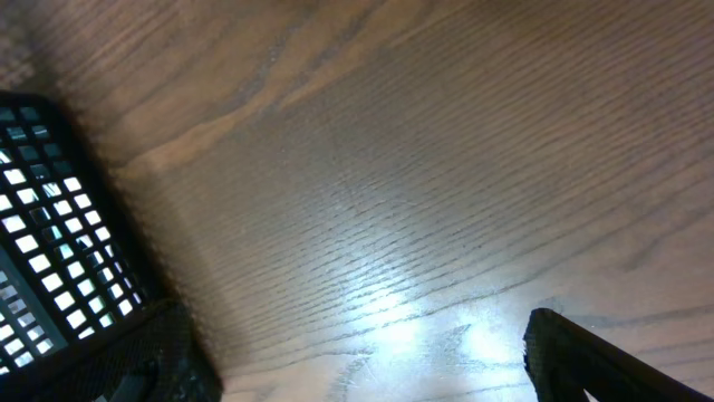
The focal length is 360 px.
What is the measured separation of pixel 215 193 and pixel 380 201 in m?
0.110

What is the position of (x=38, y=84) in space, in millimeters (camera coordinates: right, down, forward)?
(-208, -76, 237)

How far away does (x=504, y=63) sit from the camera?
0.194 meters

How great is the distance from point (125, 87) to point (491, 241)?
0.251 meters

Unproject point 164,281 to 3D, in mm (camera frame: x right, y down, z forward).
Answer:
(-140, 61, 267)

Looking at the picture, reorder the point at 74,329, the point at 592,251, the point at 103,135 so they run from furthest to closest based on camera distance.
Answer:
the point at 103,135 → the point at 592,251 → the point at 74,329

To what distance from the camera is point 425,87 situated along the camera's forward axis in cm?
20.4

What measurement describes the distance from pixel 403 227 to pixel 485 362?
11.4cm

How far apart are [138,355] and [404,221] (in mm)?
171

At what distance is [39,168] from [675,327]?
396 millimetres

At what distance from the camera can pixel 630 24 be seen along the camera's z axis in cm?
18.1

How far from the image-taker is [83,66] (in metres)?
0.229

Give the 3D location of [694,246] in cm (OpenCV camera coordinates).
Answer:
(19.6, 2.7, 20.6)

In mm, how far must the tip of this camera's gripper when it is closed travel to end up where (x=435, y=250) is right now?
146

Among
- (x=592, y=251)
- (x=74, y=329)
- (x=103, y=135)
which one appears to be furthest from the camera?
(x=103, y=135)

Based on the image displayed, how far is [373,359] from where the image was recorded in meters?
0.263

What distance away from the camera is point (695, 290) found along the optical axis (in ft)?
0.701

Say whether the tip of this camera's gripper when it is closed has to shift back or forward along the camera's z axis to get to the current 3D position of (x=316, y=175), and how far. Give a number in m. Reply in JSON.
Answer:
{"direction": "forward", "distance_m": 0.133}

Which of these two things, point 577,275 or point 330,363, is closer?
point 577,275

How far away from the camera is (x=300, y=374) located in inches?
10.90

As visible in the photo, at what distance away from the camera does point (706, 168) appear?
0.637 feet

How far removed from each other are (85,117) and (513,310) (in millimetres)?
311

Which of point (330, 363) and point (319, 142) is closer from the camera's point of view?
point (319, 142)

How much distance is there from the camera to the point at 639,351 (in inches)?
9.04

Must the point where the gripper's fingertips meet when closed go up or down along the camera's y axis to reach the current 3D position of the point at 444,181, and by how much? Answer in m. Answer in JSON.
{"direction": "up", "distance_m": 0.046}

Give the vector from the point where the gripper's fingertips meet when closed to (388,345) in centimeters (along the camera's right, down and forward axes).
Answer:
(2.5, 6.9, 16.2)

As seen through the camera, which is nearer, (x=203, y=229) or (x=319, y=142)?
(x=319, y=142)
